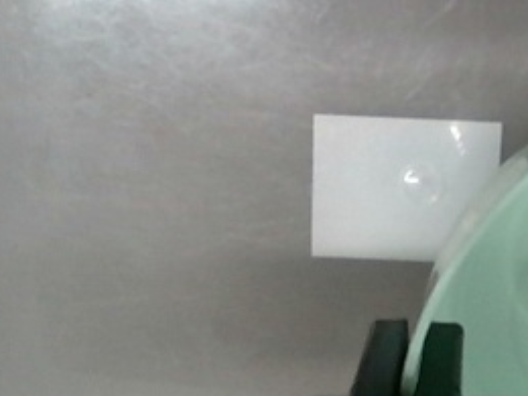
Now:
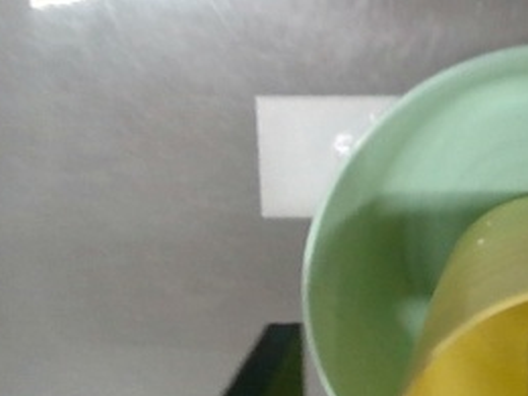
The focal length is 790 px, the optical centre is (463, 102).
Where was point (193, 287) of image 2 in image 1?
[226, 334]
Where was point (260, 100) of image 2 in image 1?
[319, 119]
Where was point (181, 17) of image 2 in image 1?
[231, 16]
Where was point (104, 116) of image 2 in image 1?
[132, 129]
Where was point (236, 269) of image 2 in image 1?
[278, 315]
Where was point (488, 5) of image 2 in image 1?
out of view
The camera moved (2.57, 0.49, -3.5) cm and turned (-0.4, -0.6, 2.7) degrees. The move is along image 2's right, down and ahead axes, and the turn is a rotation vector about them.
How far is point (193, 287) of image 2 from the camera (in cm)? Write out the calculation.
Same point in image 1: (226, 334)
Lens distortion: small
With the camera's turn undone = (226, 334) rotated by (0.4, 0.6, -2.7) degrees = (246, 338)
Parallax in x = 246 - 193 = 53 px
Pixels from centre = 246 - 463 = -217 px
Depth = (focal length · move right - pixels from centre · move ahead) / parallax = (790 · 2.57 - (-217) · (-3.5)) / 53 = (2030.3 - 759.5) / 53 = 1270.8 / 53 = 24.0 cm
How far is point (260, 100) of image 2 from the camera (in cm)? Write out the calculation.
Same point in image 1: (319, 119)
Lens distortion: small
With the camera's turn undone = (319, 119) rotated by (0.4, 0.6, -2.7) degrees = (328, 120)
Parallax in x = 328 - 260 = 68 px
Pixels from centre = 328 - 463 = -135 px
Depth = (focal length · move right - pixels from centre · move ahead) / parallax = (790 · 2.57 - (-135) · (-3.5)) / 68 = (2030.3 - 472.5) / 68 = 1557.8 / 68 = 22.9 cm
